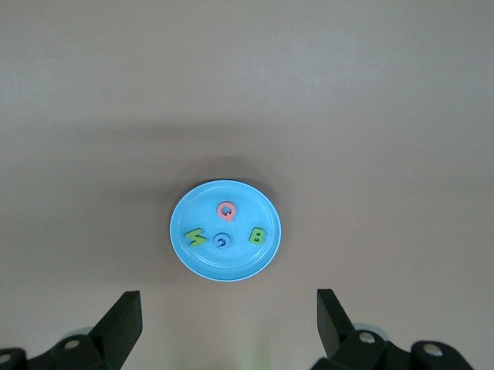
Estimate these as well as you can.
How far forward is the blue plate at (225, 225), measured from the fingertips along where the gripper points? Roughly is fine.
Approx. 38 centimeters
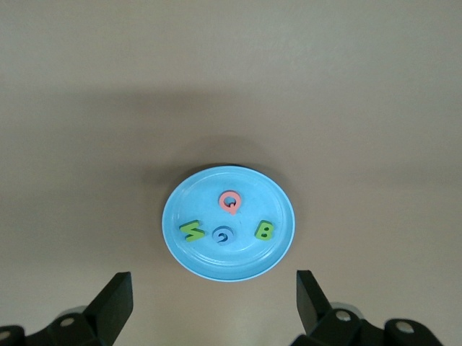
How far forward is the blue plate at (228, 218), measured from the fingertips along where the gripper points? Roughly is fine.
Approx. 27 centimeters
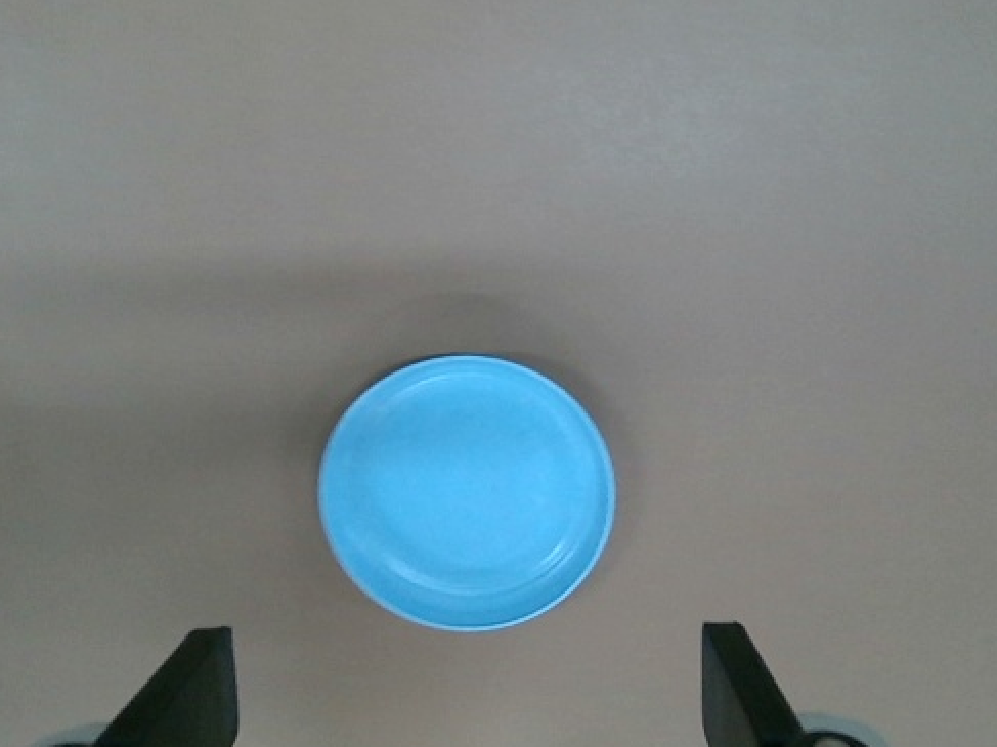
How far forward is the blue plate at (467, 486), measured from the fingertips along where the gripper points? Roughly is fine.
Approx. 38 centimeters
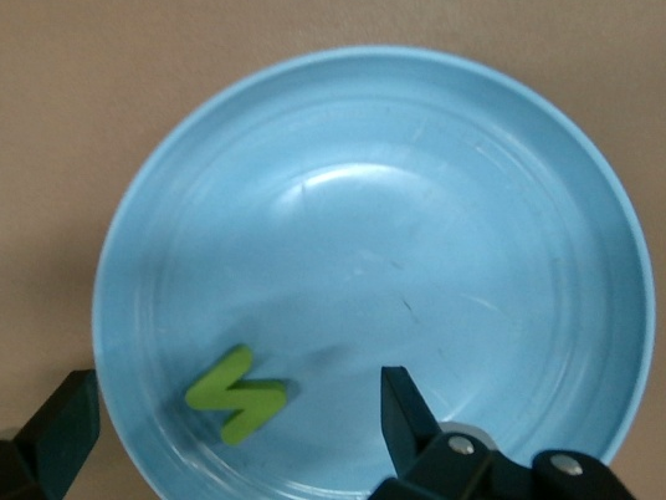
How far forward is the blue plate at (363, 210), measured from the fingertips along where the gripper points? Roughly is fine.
Approx. 3 centimeters
